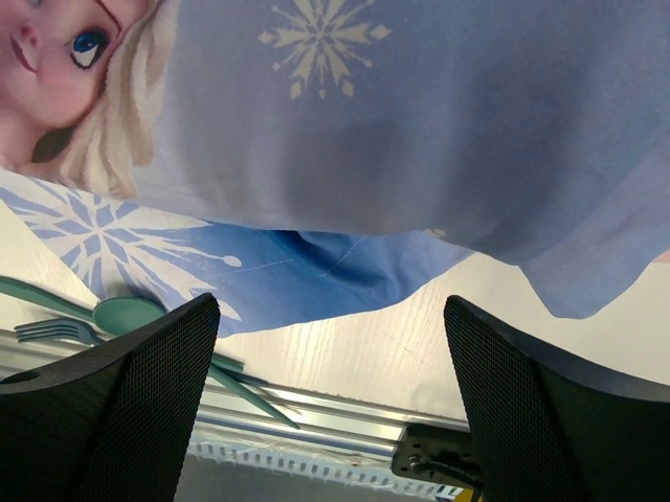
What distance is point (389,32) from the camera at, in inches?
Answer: Its depth is about 4.1 in.
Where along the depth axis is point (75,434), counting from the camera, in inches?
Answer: Somewhere near 2.7 in.
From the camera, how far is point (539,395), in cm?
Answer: Approximately 7.9 cm.
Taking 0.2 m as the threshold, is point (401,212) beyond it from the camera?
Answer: No.
